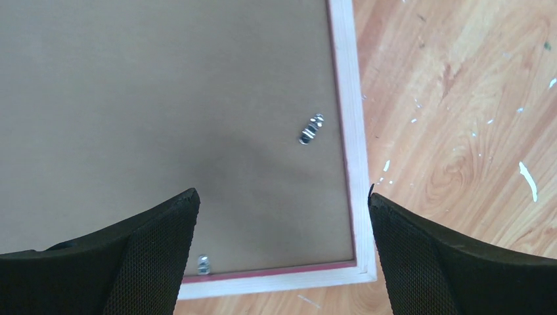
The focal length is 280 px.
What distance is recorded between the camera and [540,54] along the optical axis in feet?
0.630

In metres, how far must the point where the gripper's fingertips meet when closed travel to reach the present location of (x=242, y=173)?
0.071

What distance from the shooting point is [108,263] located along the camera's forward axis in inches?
2.88

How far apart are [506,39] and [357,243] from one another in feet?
0.578

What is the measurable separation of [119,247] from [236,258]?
16.2cm

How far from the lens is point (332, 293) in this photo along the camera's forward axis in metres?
0.237

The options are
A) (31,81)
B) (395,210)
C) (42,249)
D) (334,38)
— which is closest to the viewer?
(395,210)

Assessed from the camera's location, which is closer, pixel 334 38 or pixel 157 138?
pixel 334 38

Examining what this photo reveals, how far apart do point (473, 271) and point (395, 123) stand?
156 millimetres

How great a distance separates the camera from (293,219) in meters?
0.221

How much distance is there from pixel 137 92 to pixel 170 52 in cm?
3.9

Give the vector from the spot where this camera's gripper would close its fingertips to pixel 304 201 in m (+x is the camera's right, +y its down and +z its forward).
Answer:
(0.017, 0.013, 0.068)

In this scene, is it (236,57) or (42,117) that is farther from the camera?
(42,117)

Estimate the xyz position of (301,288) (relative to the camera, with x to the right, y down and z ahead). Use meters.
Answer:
(0.014, 0.100, 0.220)

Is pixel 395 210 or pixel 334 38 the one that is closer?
pixel 395 210

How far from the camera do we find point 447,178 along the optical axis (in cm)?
21.3

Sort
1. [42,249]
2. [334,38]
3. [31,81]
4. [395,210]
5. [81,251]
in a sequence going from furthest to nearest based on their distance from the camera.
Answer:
[42,249] → [31,81] → [334,38] → [395,210] → [81,251]

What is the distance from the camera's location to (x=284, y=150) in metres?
0.209

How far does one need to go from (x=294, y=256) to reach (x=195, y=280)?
0.271 feet

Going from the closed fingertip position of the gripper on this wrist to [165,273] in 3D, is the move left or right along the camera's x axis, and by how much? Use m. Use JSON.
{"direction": "left", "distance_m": 0.045}

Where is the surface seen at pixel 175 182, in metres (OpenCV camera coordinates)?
(-0.082, 0.016, 0.216)

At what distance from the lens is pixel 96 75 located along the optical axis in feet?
0.679

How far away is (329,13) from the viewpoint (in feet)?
0.606

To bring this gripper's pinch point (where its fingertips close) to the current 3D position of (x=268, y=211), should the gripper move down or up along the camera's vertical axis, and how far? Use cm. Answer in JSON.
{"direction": "down", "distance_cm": 2.1}

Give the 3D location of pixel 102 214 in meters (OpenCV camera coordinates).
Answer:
(-0.147, 0.044, 0.229)

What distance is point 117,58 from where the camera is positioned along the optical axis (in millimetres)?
203

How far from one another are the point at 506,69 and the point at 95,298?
0.257 meters
